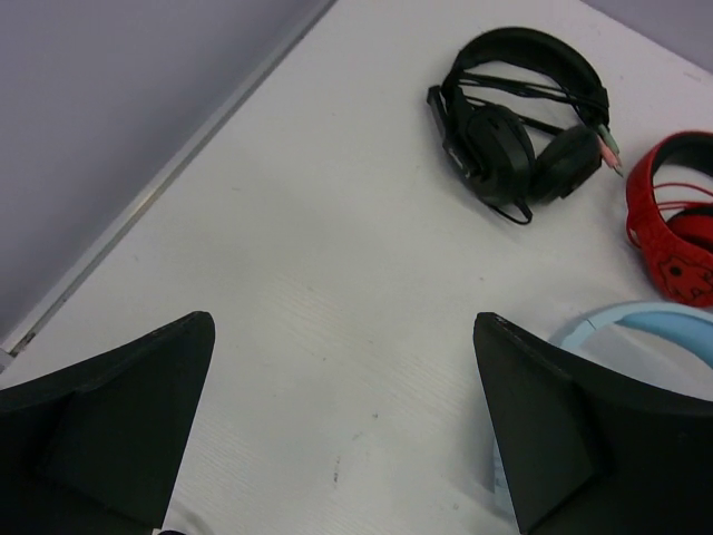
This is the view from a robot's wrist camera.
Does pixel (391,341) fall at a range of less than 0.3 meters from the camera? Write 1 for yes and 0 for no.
0
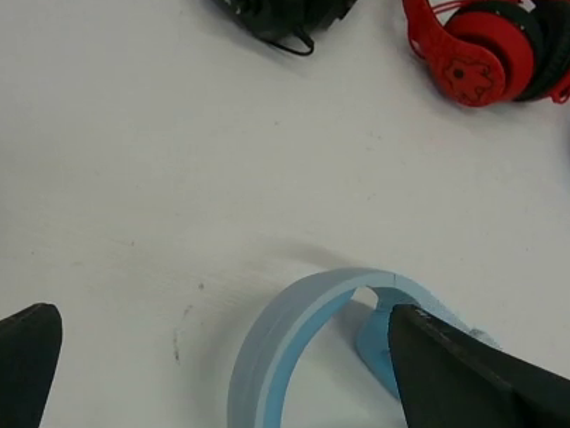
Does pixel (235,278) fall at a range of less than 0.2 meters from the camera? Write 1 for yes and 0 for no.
0
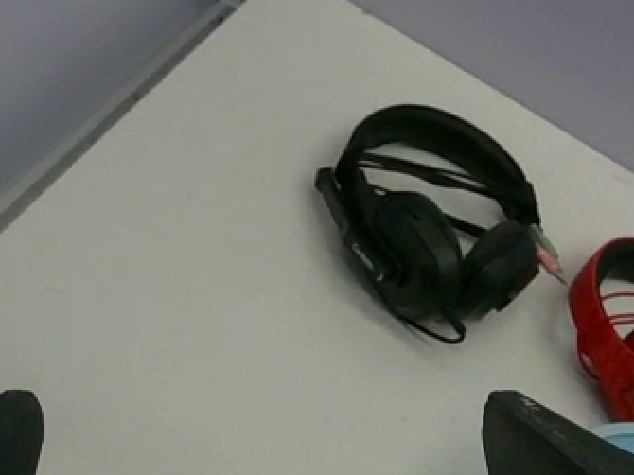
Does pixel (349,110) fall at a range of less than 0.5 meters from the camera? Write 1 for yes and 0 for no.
0
